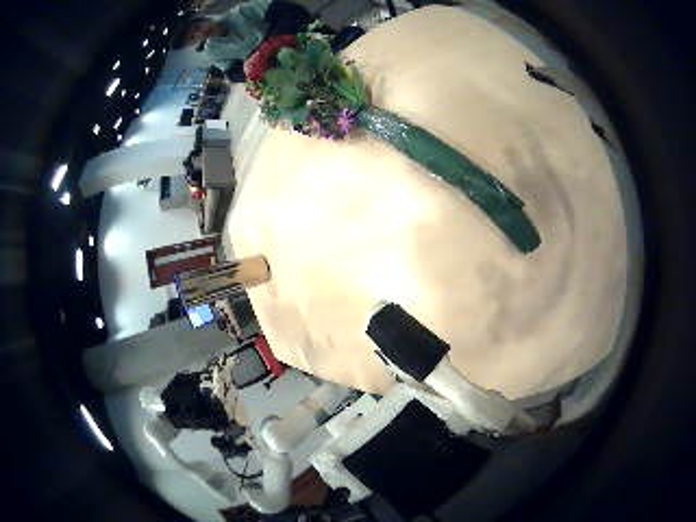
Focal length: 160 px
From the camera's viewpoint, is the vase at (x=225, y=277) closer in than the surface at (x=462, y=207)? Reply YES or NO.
NO.
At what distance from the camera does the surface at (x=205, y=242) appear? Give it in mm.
3058mm.
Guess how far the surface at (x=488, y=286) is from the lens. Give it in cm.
16.9cm.
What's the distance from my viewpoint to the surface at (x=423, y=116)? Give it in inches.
6.7in.
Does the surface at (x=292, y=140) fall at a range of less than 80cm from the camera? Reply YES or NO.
YES.
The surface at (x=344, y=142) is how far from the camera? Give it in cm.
25.7cm.
